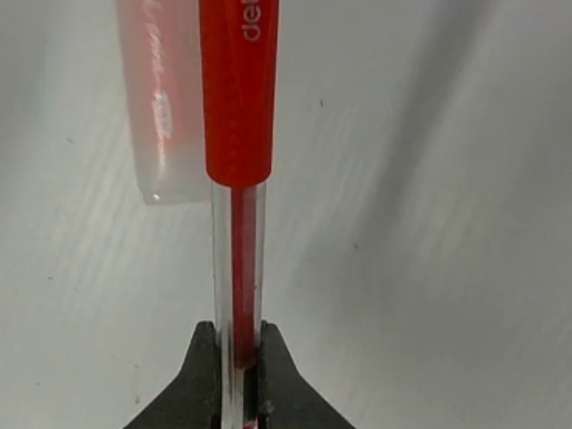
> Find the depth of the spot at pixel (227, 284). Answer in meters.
approximately 0.106 meters
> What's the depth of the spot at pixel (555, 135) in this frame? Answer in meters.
approximately 0.176 meters
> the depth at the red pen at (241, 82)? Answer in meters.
approximately 0.078 meters
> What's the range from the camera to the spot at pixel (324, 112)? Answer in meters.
approximately 0.183 meters
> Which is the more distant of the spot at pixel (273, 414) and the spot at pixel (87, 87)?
the spot at pixel (87, 87)
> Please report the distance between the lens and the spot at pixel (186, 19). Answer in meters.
approximately 0.171 meters
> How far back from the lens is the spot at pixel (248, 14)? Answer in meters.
approximately 0.074 meters
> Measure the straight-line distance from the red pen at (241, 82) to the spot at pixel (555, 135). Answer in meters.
approximately 0.128 meters
